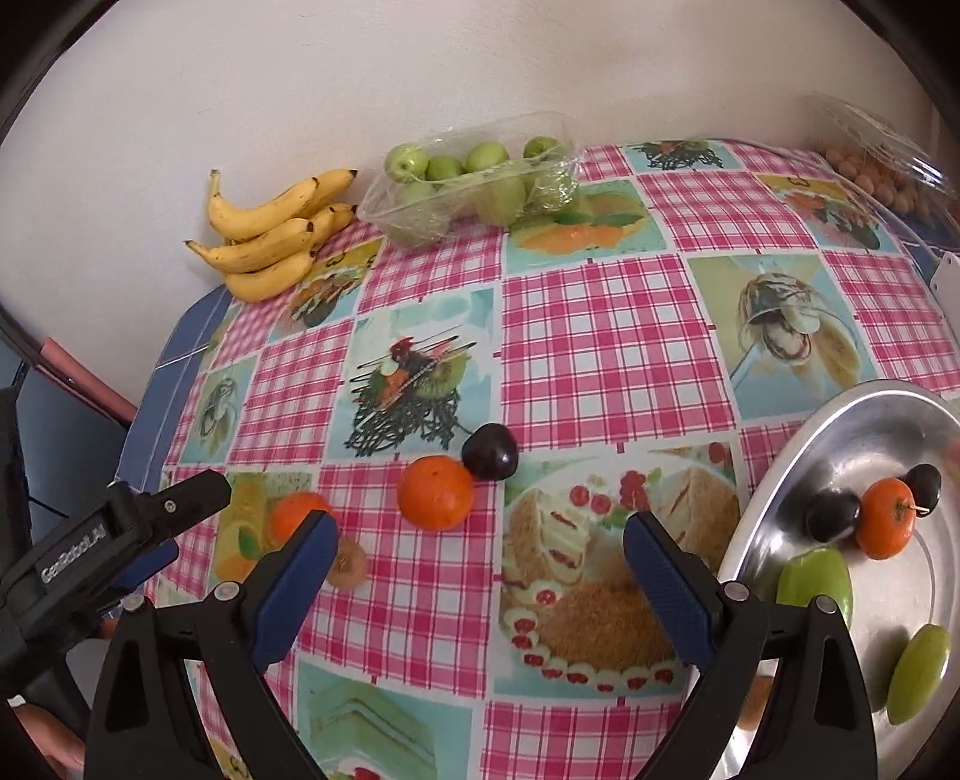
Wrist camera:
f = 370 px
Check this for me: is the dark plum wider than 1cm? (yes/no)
yes
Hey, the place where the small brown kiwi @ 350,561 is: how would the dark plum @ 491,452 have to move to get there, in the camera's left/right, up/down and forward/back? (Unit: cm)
left by 6.9cm, down by 5.6cm and back by 0.2cm
